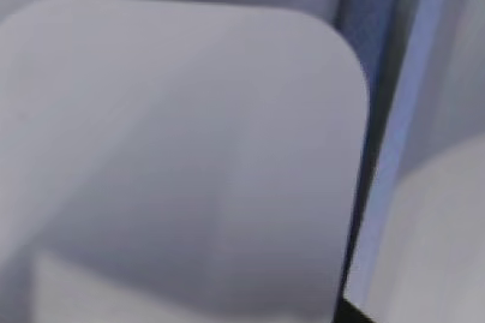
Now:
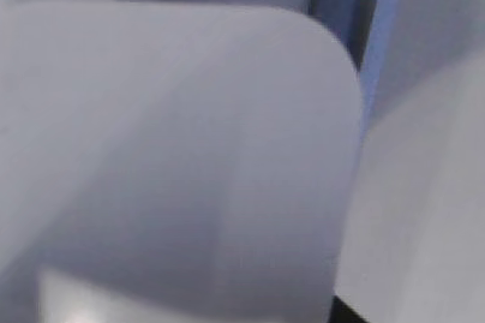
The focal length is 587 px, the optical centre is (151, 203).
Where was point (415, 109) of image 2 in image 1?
[470, 170]
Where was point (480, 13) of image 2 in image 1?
out of view
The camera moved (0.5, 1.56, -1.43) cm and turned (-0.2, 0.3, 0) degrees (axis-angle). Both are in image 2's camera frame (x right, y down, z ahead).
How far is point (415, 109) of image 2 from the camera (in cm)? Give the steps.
Same point in image 1: (470, 170)
Lens distortion: small
Without the rotation = (470, 170) rotated by (0.2, -0.3, 0) degrees = (466, 168)
Disparity in y = 168 - 109 = 59 px
Pixels from centre = 168 - 203 = -35 px
Depth = (focal length × move down - pixels from centre × move ahead) / disparity = (587 × 1.56 - (-35) × (-1.43)) / 59 = (915.72 - 50.05) / 59 = 865.67 / 59 = 14.7 cm
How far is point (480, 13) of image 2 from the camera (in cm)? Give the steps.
Same point in image 1: out of view, so can't triangulate
Depth by eye ≈ 13.9 cm
